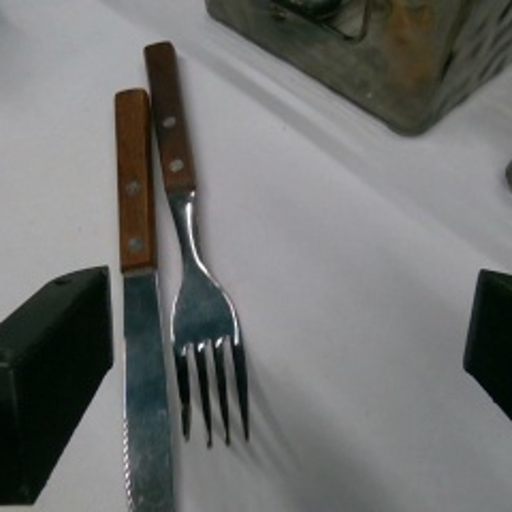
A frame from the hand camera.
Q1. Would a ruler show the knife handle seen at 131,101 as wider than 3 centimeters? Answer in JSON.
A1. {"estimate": false}

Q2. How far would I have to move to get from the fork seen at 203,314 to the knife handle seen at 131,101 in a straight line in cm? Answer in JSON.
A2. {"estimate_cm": 11.0}

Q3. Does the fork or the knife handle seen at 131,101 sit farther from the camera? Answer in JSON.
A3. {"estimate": "knife handle"}

